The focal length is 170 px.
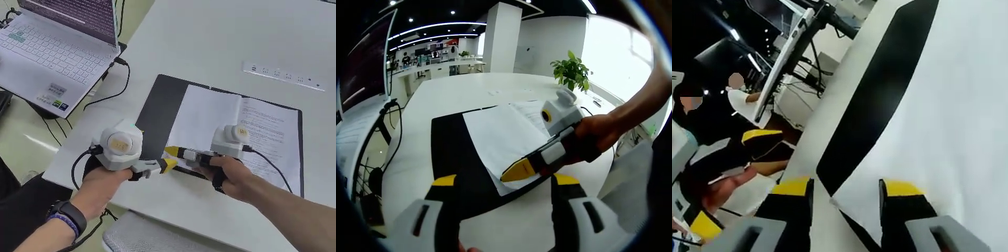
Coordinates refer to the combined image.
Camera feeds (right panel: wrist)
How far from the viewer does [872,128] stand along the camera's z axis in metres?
0.172

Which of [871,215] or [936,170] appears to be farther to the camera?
[871,215]

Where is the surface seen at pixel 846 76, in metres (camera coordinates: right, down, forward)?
(0.013, -0.093, 0.312)

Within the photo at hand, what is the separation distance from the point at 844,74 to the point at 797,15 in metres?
0.156

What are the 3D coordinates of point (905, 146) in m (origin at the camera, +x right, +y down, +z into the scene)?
(0.049, 0.016, 0.122)

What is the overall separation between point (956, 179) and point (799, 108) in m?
1.750

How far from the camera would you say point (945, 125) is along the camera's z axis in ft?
0.321

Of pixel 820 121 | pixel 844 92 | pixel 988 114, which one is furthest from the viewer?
pixel 820 121

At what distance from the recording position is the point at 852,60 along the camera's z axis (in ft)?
1.075

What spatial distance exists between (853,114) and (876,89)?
46mm

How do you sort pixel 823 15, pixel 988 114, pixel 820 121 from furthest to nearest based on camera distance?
pixel 823 15 → pixel 820 121 → pixel 988 114

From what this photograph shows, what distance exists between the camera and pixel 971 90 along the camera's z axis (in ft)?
0.283

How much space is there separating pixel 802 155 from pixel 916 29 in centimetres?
28.5

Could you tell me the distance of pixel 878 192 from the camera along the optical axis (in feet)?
0.406

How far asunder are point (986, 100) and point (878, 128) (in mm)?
104

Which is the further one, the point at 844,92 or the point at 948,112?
the point at 844,92

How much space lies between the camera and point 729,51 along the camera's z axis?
1229 mm

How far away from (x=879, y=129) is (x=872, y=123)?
0.018m

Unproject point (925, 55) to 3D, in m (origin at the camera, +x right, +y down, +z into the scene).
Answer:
(0.085, -0.068, 0.143)

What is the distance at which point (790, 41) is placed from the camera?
0.938ft

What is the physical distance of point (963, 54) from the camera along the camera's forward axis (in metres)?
0.099

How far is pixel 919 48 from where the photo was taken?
0.156 metres

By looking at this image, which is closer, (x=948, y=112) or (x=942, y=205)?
(x=942, y=205)
